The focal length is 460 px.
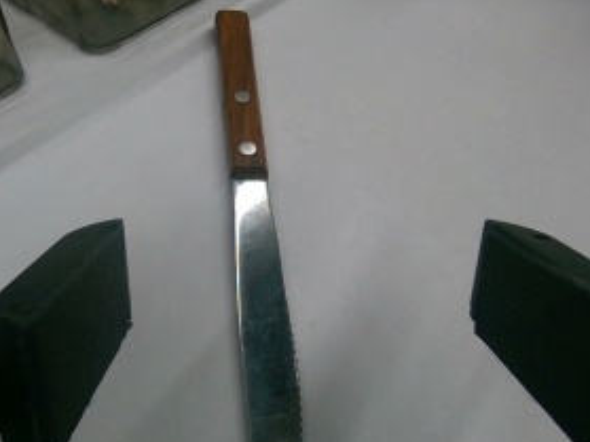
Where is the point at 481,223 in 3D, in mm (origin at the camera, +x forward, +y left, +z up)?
(173, -67, -1)

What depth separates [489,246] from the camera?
91 millimetres

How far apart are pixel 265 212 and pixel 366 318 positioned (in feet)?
0.156

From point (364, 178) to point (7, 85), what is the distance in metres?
0.145

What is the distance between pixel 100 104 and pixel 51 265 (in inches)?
4.87

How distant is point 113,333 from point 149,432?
0.042 meters

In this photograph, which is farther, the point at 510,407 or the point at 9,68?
the point at 9,68

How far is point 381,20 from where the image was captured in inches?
9.63

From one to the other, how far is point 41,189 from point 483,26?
0.235 meters

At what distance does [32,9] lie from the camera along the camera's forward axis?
7.81 inches

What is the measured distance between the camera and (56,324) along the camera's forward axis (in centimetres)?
6.5

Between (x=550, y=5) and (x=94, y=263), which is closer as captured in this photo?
(x=94, y=263)

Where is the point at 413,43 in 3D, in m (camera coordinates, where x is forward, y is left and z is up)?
(0.235, -0.059, 0.090)

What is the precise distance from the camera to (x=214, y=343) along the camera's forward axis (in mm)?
130

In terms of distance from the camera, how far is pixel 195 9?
0.224m

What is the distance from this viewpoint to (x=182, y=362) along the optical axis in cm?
12.6

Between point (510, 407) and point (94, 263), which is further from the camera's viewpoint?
point (510, 407)

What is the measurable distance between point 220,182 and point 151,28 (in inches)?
3.88

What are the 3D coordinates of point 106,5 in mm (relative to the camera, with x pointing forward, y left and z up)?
(182, 78, 89)

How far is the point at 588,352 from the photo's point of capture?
71mm

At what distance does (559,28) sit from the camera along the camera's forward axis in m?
0.265

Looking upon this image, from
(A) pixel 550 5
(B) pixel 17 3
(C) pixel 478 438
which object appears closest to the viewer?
(C) pixel 478 438

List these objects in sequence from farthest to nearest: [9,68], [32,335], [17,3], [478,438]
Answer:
[17,3], [9,68], [478,438], [32,335]
